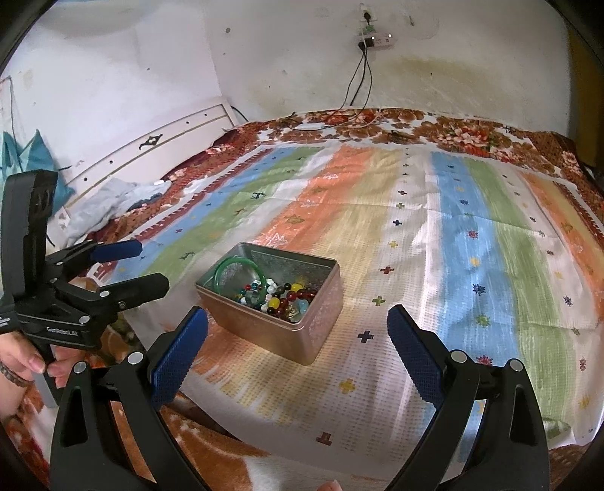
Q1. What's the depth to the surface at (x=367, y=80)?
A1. 875 mm

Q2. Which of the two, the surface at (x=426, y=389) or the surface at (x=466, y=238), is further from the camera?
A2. the surface at (x=466, y=238)

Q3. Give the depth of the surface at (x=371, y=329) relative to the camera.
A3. 230 mm

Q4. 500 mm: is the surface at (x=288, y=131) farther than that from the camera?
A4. yes

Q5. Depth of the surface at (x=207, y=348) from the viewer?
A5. 241 mm

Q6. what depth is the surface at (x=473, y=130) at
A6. 680 mm

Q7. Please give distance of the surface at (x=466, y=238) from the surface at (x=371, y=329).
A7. 240 mm

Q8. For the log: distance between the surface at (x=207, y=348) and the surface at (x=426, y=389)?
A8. 246 mm

